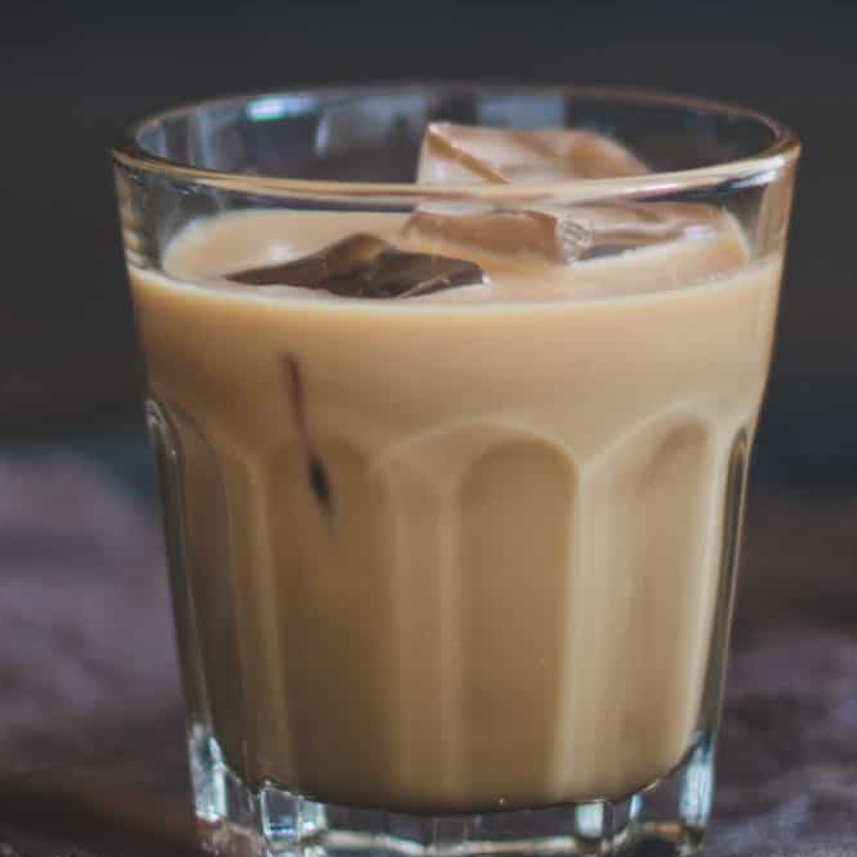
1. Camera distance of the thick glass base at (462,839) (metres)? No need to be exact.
0.54 metres
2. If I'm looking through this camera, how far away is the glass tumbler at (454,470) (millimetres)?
533 millimetres
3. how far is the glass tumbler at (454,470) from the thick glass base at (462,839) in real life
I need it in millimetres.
45 millimetres
